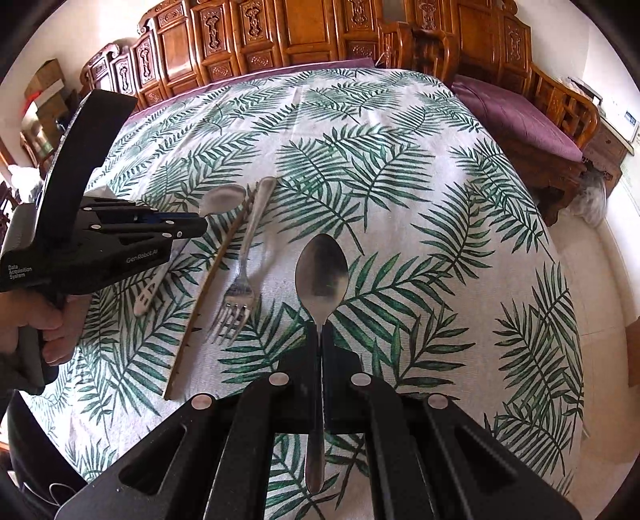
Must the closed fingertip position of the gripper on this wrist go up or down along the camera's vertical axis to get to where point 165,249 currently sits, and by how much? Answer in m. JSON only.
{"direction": "up", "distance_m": 0.050}

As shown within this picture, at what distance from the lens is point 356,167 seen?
9.48 inches

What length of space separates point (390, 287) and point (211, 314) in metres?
0.14

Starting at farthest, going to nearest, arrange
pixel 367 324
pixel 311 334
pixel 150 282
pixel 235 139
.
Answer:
pixel 235 139 → pixel 150 282 → pixel 367 324 → pixel 311 334

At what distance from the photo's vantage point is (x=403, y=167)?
23.6 centimetres

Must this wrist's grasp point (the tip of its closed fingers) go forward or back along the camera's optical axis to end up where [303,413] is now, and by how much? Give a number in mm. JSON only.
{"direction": "back", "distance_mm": 60}

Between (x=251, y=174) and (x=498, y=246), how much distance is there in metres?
0.26

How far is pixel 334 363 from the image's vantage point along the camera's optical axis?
93 mm

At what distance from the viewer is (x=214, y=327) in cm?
17.2

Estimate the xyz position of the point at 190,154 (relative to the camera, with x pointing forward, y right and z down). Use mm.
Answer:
(304, -192, -173)

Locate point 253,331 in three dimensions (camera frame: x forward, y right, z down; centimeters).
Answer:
(16.7, -4.6, 4.4)

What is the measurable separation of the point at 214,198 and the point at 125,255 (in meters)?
0.14

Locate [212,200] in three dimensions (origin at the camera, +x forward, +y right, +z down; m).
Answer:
(0.229, -0.108, -0.071)

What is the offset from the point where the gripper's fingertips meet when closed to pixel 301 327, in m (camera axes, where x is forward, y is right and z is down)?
(0.036, -0.013, 0.003)

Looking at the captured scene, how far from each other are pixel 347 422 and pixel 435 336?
4.36 inches

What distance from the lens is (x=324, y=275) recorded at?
13.4 cm

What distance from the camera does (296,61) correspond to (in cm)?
84.2

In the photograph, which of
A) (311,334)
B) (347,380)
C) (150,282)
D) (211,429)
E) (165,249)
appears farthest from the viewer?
(150,282)

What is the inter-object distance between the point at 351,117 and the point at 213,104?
33.3cm

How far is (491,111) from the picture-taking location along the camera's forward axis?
48.4 centimetres

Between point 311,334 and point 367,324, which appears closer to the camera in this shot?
point 311,334

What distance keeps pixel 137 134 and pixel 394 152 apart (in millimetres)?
615

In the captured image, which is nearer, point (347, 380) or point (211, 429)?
point (211, 429)

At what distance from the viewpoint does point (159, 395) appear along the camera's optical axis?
0.15 meters

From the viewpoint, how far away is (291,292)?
179 mm

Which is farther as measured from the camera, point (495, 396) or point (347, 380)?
point (495, 396)

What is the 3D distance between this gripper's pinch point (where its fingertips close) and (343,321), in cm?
3.9
